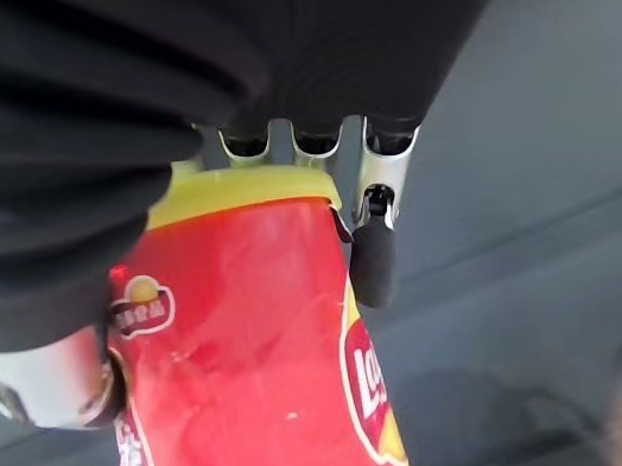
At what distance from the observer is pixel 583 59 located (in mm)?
288

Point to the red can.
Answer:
[259,393]

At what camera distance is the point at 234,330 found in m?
0.08

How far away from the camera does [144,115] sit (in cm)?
5.7

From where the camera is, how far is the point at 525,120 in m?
0.30

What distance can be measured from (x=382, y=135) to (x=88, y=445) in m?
0.51

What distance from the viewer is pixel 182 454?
0.08 m

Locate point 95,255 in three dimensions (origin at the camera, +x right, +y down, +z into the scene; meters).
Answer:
(-0.036, 0.004, 0.061)

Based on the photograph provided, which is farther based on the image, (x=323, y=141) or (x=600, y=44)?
(x=600, y=44)

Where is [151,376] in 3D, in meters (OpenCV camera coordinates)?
(-0.035, 0.032, 0.081)

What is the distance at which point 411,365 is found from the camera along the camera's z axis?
14.06 inches

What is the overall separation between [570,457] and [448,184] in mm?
245

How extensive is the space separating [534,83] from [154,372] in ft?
1.08

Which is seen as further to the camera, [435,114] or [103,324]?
[435,114]

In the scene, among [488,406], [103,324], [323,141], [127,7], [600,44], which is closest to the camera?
[127,7]

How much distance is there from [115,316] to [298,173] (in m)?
0.05

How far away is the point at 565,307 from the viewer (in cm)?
32.9

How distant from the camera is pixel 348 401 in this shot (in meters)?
0.09
